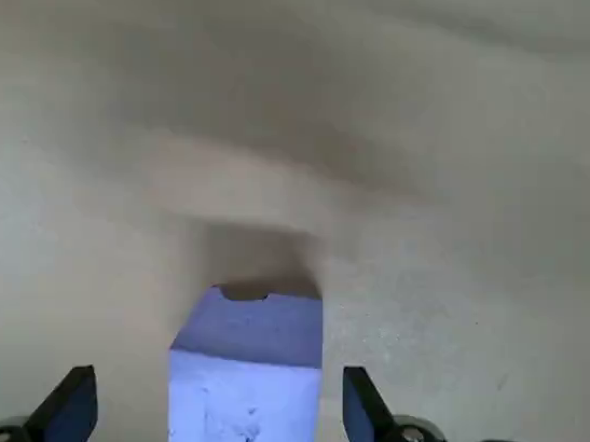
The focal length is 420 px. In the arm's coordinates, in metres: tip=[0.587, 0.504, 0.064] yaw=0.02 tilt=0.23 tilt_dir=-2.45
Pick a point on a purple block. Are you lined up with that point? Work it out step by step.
Purple block: at (246, 404)
Spot straight below the gripper: (223, 370)
Error right in the picture ≈ 0.011 m
Error up in the picture ≈ -0.005 m
Picture right, in the arm's axes = (cos(yaw), sin(yaw)) = (cos(0.02), sin(0.02)) = (1.000, 0.020)
Picture up, in the arm's axes = (-sin(yaw), cos(yaw)) = (-0.020, 1.000)
Move = error right * picture right + error up * picture up = 0.011 * (1.000, 0.020) + (-0.005) * (-0.020, 1.000) = (0.011, -0.005) m
Goal = tip + move = (0.587, 0.504) + (0.011, -0.005) = (0.598, 0.499) m
Length of the move = sqrt(0.011^2 + (-0.005)^2) = 0.012 m
Lined up (within 0.02 m)? 0.012 < 0.02, so yes
